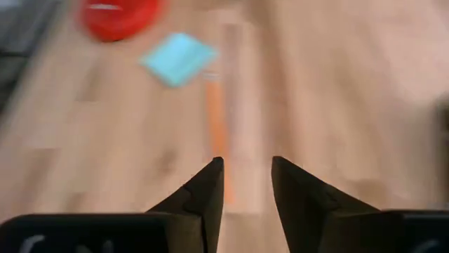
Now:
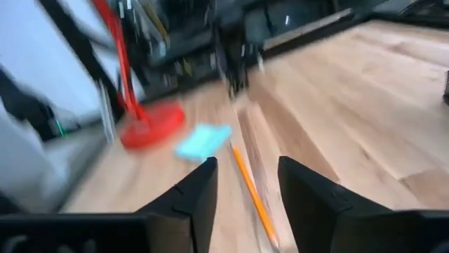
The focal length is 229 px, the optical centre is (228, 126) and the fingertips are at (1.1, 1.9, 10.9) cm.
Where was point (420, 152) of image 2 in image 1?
[386, 158]
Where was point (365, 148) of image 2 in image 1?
[343, 136]
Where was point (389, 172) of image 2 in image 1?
[350, 169]
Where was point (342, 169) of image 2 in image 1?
[311, 148]
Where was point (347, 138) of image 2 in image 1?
[332, 115]
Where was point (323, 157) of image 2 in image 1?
[301, 125]
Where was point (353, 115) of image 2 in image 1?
[350, 85]
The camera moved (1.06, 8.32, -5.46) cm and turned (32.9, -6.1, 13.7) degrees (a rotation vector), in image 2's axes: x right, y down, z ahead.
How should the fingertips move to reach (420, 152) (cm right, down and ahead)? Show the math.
Match in image 1: (386, 158)
Lens distortion: small
Corrected for the turn = (386, 158) rotated by (-32.9, 6.1, -13.7) degrees = (496, 270)
Parallax in y = 270 - 152 = 118 px
Pixels from centre = 270 - 126 = 144 px
Depth = (focal length × move down - pixels from centre × move ahead) / parallax = (229 × 8.32 - 144 × (-5.46)) / 118 = (1905.28 - (-786.24)) / 118 = 2691.52 / 118 = 22.8 cm
Right of the camera ≈ 19.3 cm
Down from the camera ≈ 2.7 cm
Offset = (right, down, depth) - fingertips = (19.3, 2.7, 22.8) - (1.1, 1.9, 10.9) = (18.2, 0.8, 11.9) cm
Is that point where the fingertips would close? no
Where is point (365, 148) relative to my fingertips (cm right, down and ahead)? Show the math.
Match in image 1: (343, 136)
Lens distortion: small
Corrected for the turn = (343, 136) rotated by (-32.9, 6.1, -13.7) degrees = (418, 251)
Parallax in y = 251 - 148 = 103 px
Pixels from centre = 251 - 126 = 125 px
Depth = (focal length × move down - pixels from centre × move ahead) / parallax = (229 × 8.32 - 125 × (-5.46)) / 103 = (1905.28 - (-682.5)) / 103 = 2587.78 / 103 = 25.1 cm
Right of the camera ≈ 15.2 cm
Down from the camera ≈ 2.5 cm
Offset = (right, down, depth) - fingertips = (15.2, 2.5, 25.1) - (1.1, 1.9, 10.9) = (14.1, 0.6, 14.2) cm
Is that point where the fingertips would close? no
